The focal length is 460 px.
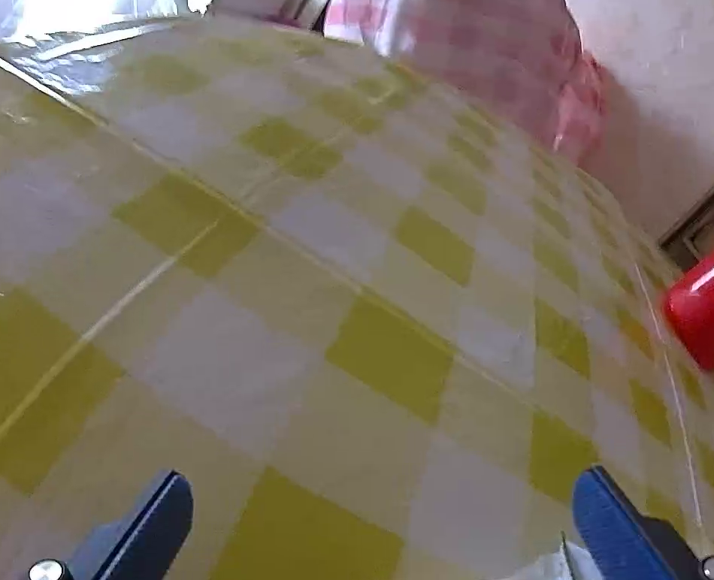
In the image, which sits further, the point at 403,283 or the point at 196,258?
the point at 403,283

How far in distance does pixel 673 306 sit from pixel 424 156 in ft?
1.281

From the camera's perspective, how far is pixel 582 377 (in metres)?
0.291

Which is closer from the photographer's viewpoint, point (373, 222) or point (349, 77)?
point (373, 222)

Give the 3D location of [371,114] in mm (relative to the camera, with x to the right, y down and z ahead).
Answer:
(12, -164, 410)

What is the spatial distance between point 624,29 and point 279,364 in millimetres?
1389

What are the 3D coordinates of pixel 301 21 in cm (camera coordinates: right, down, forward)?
(-34.5, -159.1, 239.3)

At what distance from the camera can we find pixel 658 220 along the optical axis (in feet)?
3.345

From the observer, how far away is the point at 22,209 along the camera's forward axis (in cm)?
16.2

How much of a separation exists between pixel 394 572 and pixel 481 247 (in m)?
0.251

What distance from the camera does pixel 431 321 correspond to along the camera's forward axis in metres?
0.247

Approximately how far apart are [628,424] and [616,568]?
0.258 m

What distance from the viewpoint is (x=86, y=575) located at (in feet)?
0.199

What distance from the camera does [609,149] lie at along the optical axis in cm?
110.8

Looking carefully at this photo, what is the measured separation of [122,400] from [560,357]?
26.8 cm

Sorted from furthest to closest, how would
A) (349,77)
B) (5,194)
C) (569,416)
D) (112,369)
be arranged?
1. (349,77)
2. (569,416)
3. (5,194)
4. (112,369)

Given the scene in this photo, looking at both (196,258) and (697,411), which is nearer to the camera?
(196,258)

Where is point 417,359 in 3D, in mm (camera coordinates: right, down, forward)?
(29, 33, 220)

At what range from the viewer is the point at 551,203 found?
52.7 centimetres

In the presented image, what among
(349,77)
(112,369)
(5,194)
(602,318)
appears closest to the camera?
(112,369)

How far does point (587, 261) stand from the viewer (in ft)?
1.509

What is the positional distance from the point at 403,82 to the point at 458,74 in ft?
1.543

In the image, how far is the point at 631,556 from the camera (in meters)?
0.070
